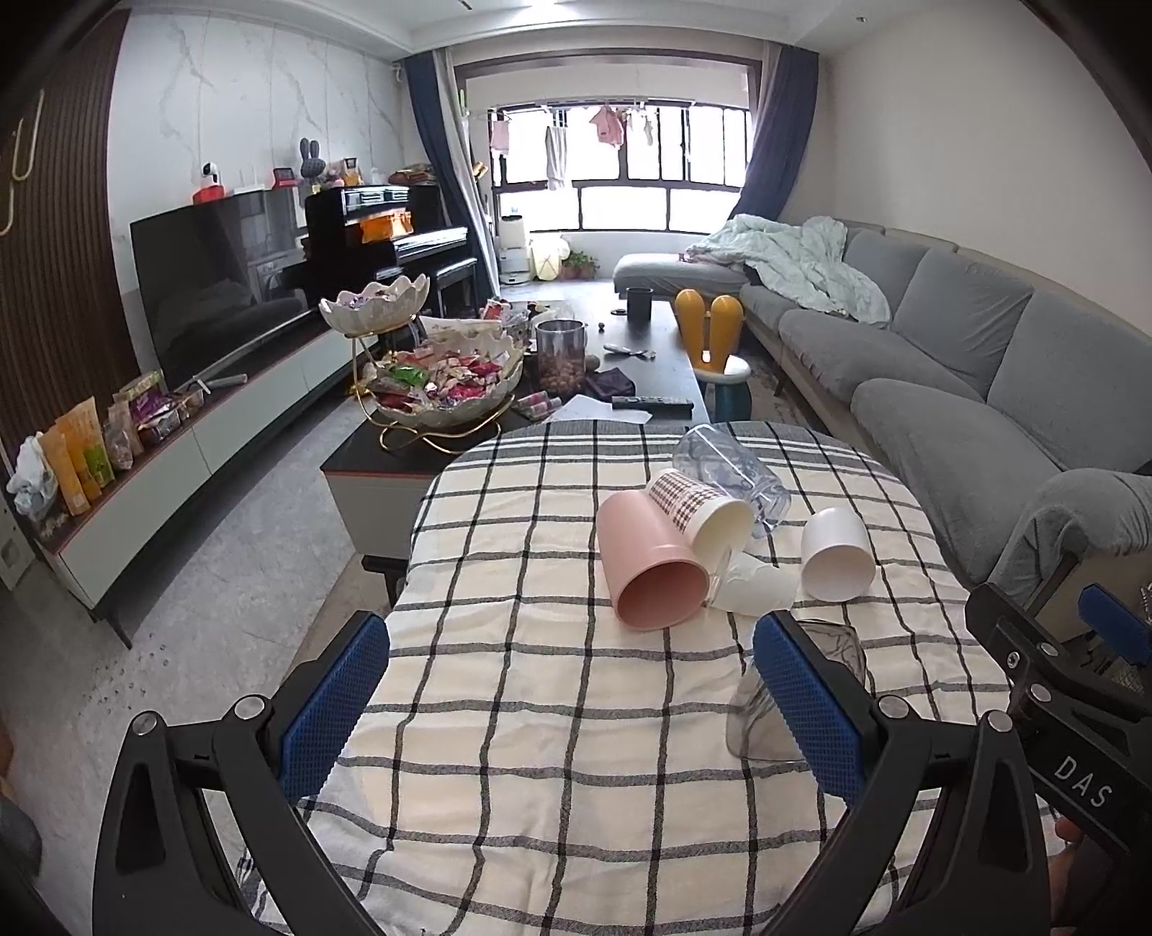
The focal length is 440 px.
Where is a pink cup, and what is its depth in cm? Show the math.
Position in the image: (657, 583)
Edges: (634, 490), (670, 626)
Size in the image = sqrt((670 - 634)^2 + (626 - 490)^2) = 141 px
Actual size: about 11.7 cm
Depth = focal length * actual size / size in the image = 440 * 11.7 / 141 = 36.5 cm
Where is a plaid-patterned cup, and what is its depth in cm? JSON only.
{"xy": [713, 521], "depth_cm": 34.4}
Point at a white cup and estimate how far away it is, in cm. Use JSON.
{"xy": [837, 564], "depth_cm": 31.4}
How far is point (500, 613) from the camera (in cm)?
34.7
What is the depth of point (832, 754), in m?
0.060
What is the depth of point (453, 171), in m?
2.635
